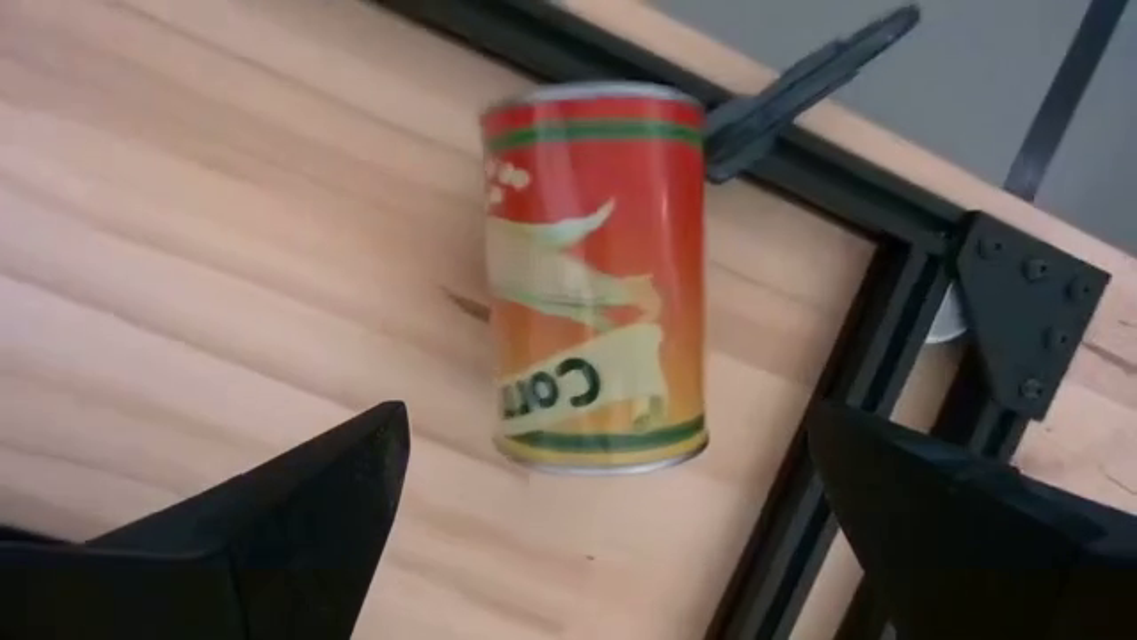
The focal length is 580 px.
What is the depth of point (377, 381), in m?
0.212
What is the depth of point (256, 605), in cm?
6.3
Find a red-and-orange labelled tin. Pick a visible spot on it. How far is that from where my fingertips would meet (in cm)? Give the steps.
Where the fingertips would meet: at (619, 424), depth ≈ 10.9 cm
Red-and-orange labelled tin: at (596, 281), depth ≈ 14.4 cm
Forward = object depth - fingertip depth = 14.4 - 10.9 = 3.5 cm
Right of the fingertips ≈ -0.2 cm
Down from the fingertips ≈ -2.9 cm
Distance = √(forward² + right² + down²) = √(3.5² + (-0.2)² + (-2.9)²) = 4.5 cm
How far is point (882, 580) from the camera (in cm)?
8.8
